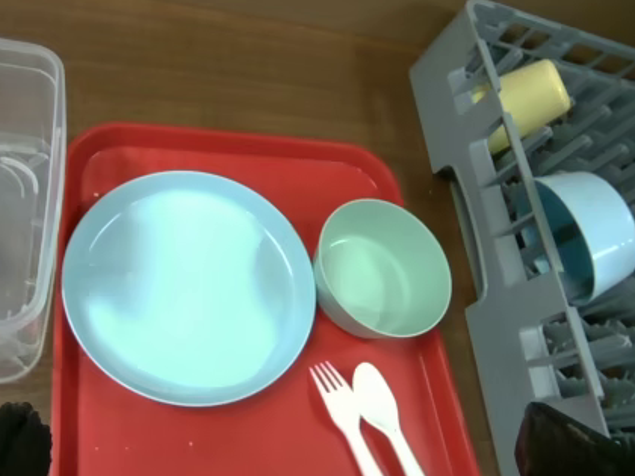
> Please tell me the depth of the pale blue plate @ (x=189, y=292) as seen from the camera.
Approximately 37.3 centimeters.
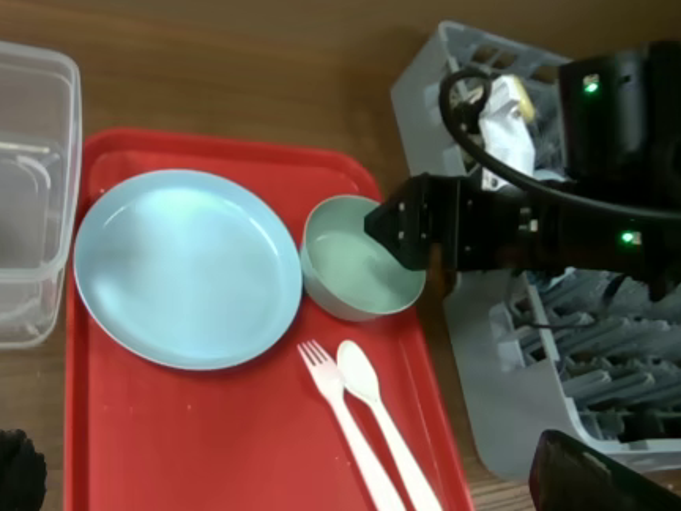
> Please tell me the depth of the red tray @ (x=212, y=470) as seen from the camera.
Approximately 36.2 centimeters.
